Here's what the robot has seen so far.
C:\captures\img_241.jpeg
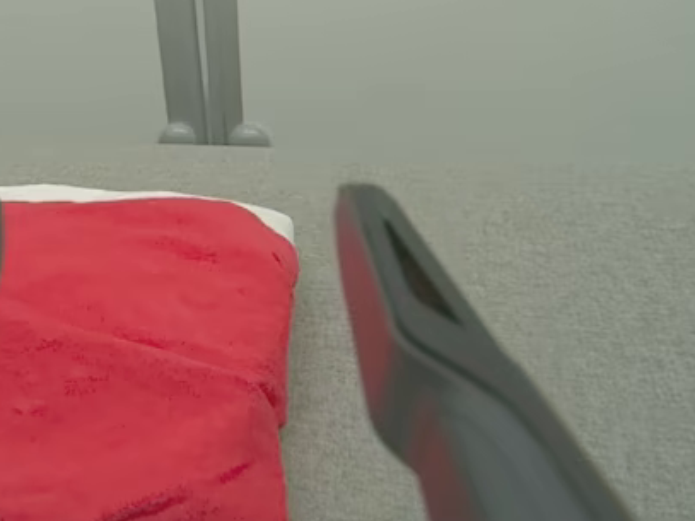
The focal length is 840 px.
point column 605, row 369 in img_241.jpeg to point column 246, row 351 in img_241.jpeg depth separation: 5.4 centimetres.
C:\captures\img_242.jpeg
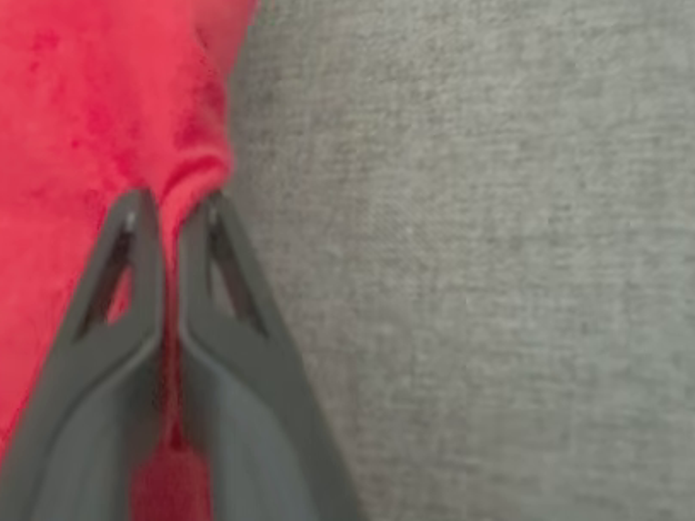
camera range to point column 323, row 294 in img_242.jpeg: 13.7 centimetres.
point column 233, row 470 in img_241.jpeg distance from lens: 24.2 centimetres.
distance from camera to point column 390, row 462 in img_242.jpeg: 12.6 centimetres.
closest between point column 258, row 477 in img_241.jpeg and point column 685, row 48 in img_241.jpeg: Point column 258, row 477 in img_241.jpeg.
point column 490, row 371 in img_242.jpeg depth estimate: 12.7 centimetres.
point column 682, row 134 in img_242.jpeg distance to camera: 13.4 centimetres.
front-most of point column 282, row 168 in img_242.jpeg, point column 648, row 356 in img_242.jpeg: Point column 648, row 356 in img_242.jpeg.
